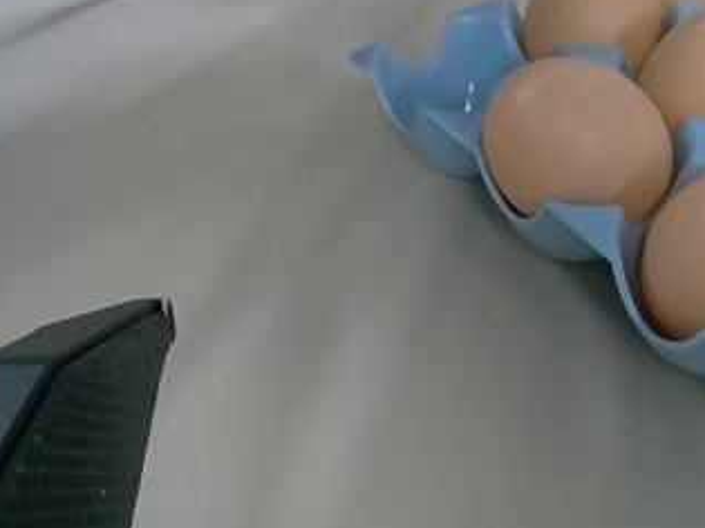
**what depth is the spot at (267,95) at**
Approximately 28.9 cm.

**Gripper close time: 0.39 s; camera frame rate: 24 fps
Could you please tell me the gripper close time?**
The gripper close time is 0.39 s.

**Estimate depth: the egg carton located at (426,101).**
Approximately 25.5 cm.

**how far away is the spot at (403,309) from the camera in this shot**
Approximately 21.8 cm.

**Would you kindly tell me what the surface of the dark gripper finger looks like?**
It has fine ridged lines across its side.

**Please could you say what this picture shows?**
It shows brown eggs in a light blue tray on a pale surface, with part of a dark gripper in view.

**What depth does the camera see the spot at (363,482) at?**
Approximately 18.3 cm.

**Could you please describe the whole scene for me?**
A light blue egg tray holding several brown eggs sits at the upper right on a pale grey surface, with at least one of its cups empty. A dark gripper finger pokes in at the lower left, and the surface between them is bare.

